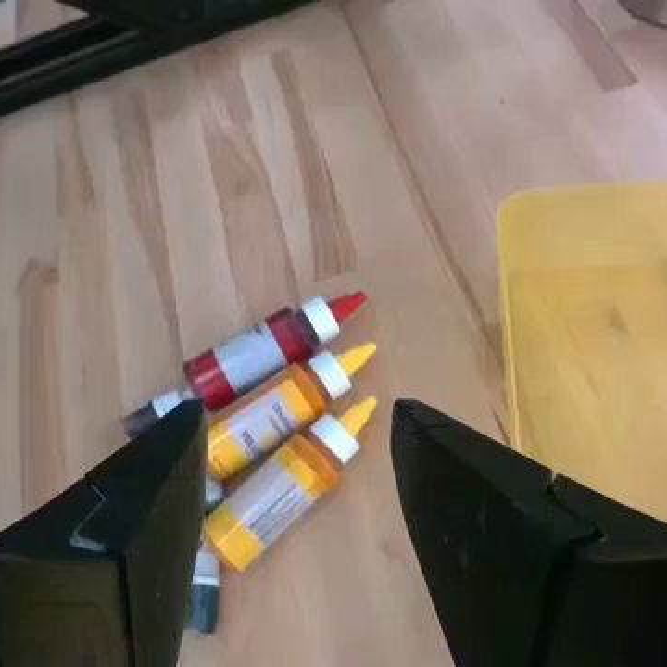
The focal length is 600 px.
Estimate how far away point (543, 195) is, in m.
0.318
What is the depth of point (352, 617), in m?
0.312
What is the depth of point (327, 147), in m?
0.456
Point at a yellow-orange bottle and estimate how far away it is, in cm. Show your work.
Location: (271, 499)
Edge pixels: (214, 551), (374, 405)
Size in the image = √((374 - 214)² + (551 - 405)²) = 217 px
True size ≈ 11.8 cm
Depth = focal length × true size / size in the image = 600 × 11.8 / 217 = 32.6 cm
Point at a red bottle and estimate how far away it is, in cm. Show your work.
Location: (276, 343)
Edge pixels: (125, 427), (364, 296)
Size in the image = √((364 - 125)² + (427 - 296)²) = 273 px
True size ≈ 16.9 cm
Depth = focal length × true size / size in the image = 600 × 16.9 / 273 = 37.1 cm
